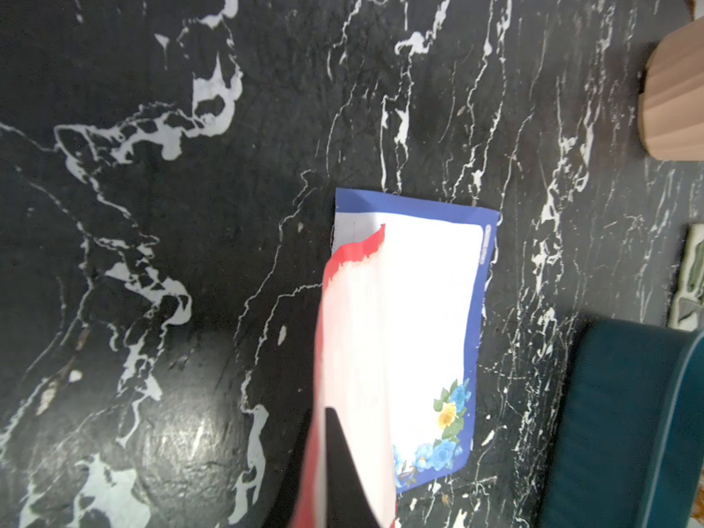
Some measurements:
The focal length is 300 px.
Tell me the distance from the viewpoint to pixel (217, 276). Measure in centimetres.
~10.9 centimetres
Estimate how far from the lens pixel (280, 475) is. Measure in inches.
~5.4 inches
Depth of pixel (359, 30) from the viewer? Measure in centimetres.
~12.7 centimetres
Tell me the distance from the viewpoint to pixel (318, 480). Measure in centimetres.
~6.5 centimetres
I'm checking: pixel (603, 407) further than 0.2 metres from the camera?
Yep
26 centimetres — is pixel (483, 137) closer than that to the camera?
Yep
